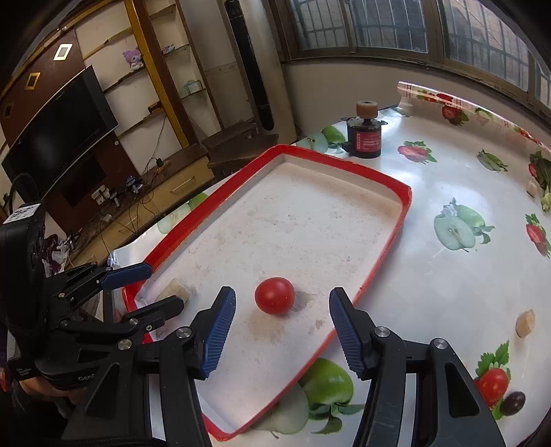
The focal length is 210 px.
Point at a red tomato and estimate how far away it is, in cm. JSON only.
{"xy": [274, 296], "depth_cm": 16.2}
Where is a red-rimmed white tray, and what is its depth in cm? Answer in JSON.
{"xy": [379, 175], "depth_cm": 22.5}
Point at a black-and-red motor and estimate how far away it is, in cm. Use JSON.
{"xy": [365, 137], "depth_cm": 28.2}
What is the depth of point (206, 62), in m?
1.39
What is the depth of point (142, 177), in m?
1.63
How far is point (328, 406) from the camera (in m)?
0.12
